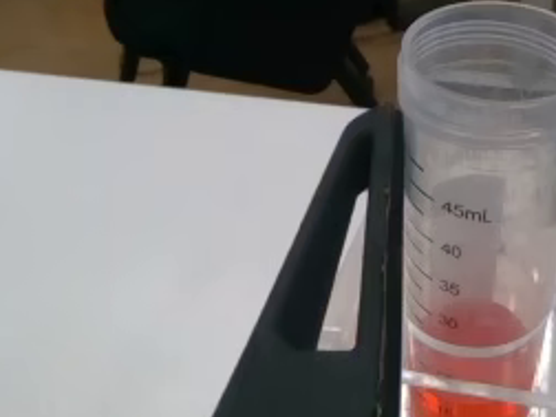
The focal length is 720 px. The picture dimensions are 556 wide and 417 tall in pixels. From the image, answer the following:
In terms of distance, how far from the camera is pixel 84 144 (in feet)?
1.057

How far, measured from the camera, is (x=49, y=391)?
227 mm

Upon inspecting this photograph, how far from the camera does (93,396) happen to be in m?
0.222

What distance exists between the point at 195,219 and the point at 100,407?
0.078 meters

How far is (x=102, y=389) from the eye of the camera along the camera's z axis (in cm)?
22.3

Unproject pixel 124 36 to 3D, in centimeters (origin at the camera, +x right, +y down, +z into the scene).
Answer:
(-20.6, -24.2, 105.5)

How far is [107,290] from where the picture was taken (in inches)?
10.00

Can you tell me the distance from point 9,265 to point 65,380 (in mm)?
60

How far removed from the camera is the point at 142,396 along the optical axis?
8.60 inches

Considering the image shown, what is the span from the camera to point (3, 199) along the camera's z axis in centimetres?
30.1

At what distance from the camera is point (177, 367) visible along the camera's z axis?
224 mm

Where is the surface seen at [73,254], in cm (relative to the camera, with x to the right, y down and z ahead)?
(-6.8, 1.5, 27.0)

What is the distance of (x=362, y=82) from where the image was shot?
1066 mm

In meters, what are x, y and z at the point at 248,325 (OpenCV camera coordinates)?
(-0.008, 0.036, 0.231)
